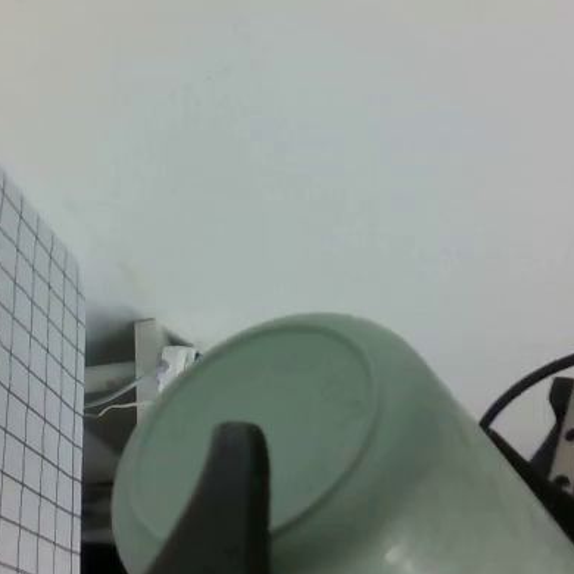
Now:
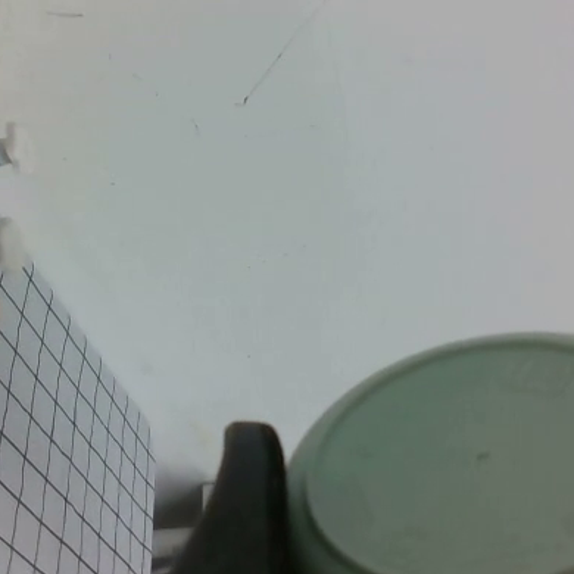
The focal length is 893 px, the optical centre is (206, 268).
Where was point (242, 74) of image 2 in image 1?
out of view
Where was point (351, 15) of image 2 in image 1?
out of view
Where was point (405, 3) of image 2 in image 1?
out of view
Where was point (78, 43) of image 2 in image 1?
out of view
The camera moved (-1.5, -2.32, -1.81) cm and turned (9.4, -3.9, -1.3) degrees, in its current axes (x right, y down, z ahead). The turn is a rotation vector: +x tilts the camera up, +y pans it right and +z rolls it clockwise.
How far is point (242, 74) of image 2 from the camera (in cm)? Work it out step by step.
In image 1: out of view, so can't triangulate
Estimated depth ≈ 67.1 cm
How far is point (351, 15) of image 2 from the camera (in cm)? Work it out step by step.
In image 1: out of view, so can't triangulate
Estimated depth ≈ 62.7 cm
